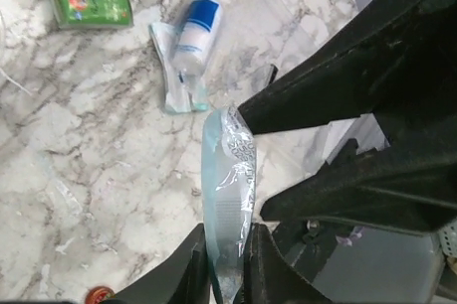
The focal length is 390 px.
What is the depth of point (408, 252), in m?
0.870
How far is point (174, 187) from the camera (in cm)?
39.8
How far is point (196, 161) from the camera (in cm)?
41.9
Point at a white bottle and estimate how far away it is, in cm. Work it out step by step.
Pixel: (197, 39)
Endpoints: (181, 32), (213, 42)
Apparent size = √((213 - 181)² + (42 - 32)²) = 34 px
Physical size ≈ 3.1 cm
Distance = focal length × physical size / apparent size = 390 × 3.1 / 34 = 35.6 cm
